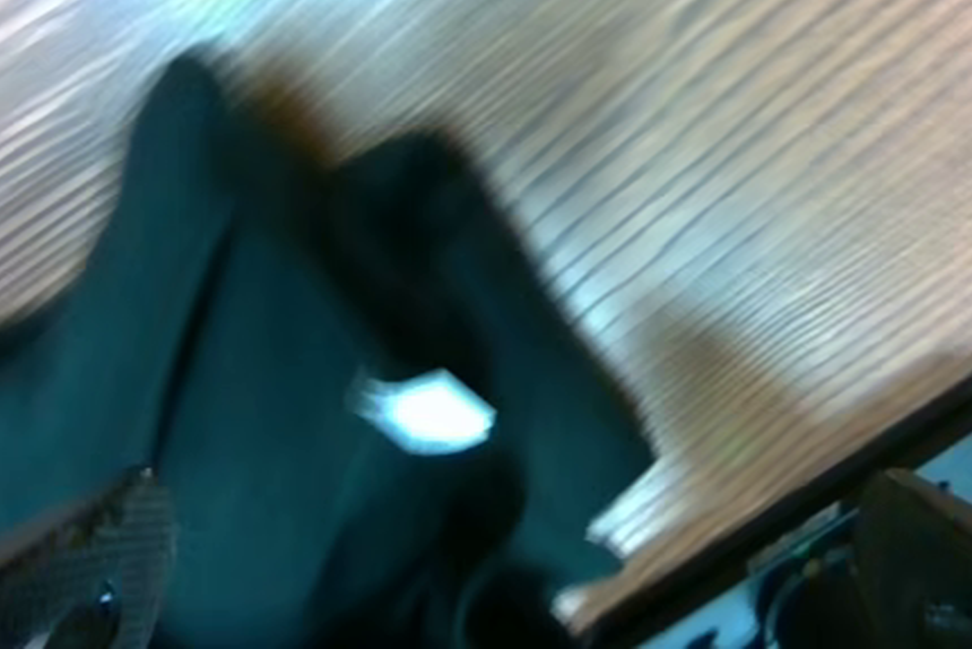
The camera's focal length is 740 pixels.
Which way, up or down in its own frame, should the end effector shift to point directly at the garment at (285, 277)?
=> down
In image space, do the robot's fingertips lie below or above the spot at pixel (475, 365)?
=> below
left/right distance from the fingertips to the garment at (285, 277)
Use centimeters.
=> left: 7.6cm
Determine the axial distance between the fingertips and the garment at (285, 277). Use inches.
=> approximately 5.7in
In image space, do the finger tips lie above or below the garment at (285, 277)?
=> below
